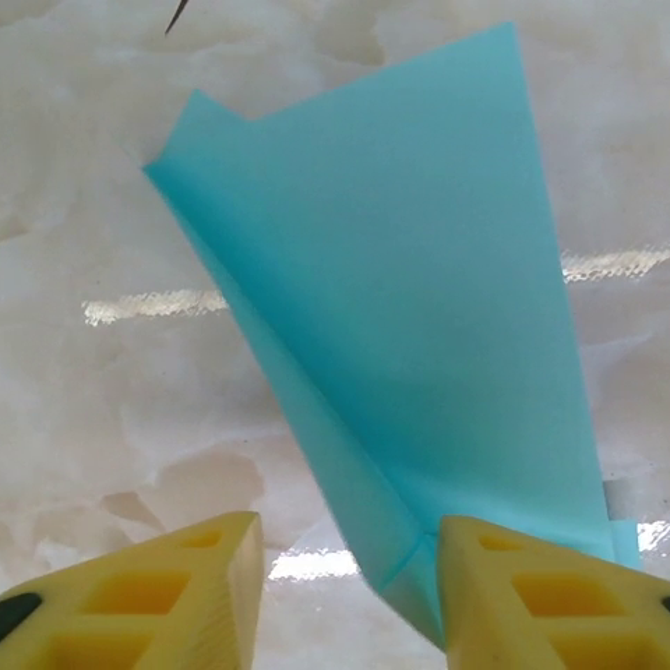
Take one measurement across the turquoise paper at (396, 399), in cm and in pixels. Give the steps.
Real span ≈ 10.7 cm
Endpoints: (328, 93), (435, 571)
Span in pixels = sqrt((435 - 328)^2 + (571 - 93)^2) = 490 px
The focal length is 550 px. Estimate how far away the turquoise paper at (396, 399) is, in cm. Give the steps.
Distance = focal length * real span / span in pixels = 550 * 10.7 / 490 = 12.0 cm
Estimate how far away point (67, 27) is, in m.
0.113
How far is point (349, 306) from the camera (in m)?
0.117
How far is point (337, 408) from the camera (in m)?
0.123
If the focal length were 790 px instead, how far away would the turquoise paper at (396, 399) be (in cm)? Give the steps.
Distance = focal length * real span / span in pixels = 790 * 10.7 / 490 = 17.3 cm
